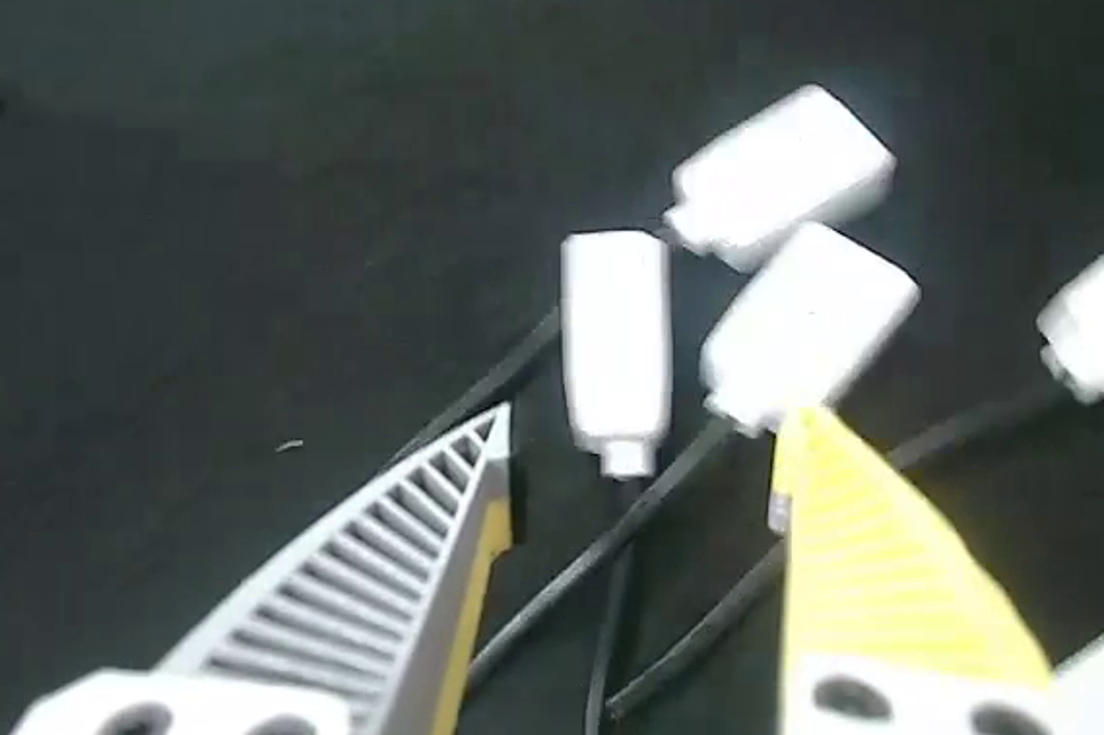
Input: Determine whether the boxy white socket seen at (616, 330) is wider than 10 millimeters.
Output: yes
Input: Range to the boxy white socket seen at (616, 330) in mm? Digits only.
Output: 205
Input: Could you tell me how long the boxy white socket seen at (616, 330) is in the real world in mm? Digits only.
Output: 58
